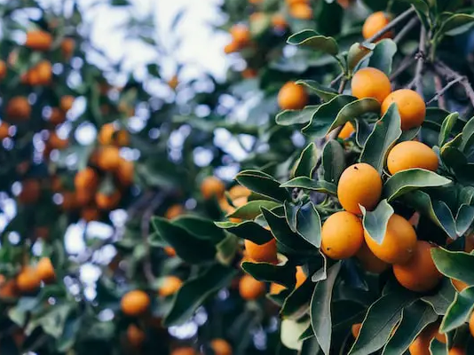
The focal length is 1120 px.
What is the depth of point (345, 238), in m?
0.69
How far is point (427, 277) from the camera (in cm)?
69.1
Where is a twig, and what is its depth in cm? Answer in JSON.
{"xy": [473, 103], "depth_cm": 76.6}
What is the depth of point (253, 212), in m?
0.76
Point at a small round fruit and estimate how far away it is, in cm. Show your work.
Location: (394, 241)
Endpoints: (375, 256), (412, 225)
Size in the image = sqrt((412 - 375)^2 + (256 - 225)^2) = 48 px
Real size: about 2.9 cm
Distance from the camera = focal length * real size / size in the image = 1120 * 2.9 / 48 = 67.7 cm
